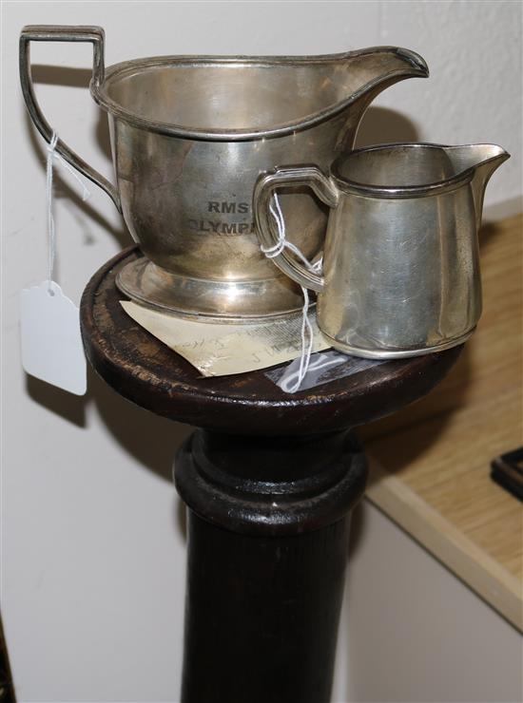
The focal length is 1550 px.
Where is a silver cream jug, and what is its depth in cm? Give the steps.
Position in the image: (217, 160)
Edges: (123, 214), (411, 51)
Apparent span = √((411 - 123)² + (214 - 51)²) = 331 px
Real span ≈ 13.7 cm
Depth = focal length · real span / apparent span = 1550 · 13.7 / 331 = 64.2 cm
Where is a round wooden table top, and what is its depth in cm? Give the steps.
Position in the image: (237, 392)
Edges: (86, 347), (422, 395)
Apparent span = √((422 - 86)² + (395 - 347)²) = 339 px
Real span ≈ 13.5 cm
Depth = focal length · real span / apparent span = 1550 · 13.5 / 339 = 61.7 cm
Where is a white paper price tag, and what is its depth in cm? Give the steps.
Position in the image: (52, 338)
Edges: (37, 286), (70, 392)
Apparent span = √((70 - 37)² + (392 - 286)²) = 111 px
Real span ≈ 5.1 cm
Depth = focal length · real span / apparent span = 1550 · 5.1 / 111 = 71.2 cm
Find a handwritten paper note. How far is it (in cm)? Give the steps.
Position in the image: (227, 341)
Edges: (126, 313), (328, 347)
Apparent span = √((328 - 126)² + (347 - 313)²) = 205 px
Real span ≈ 8.4 cm
Depth = focal length · real span / apparent span = 1550 · 8.4 / 205 = 63.5 cm
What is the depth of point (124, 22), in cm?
73.3
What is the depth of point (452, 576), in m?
0.886
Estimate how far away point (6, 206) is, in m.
0.746
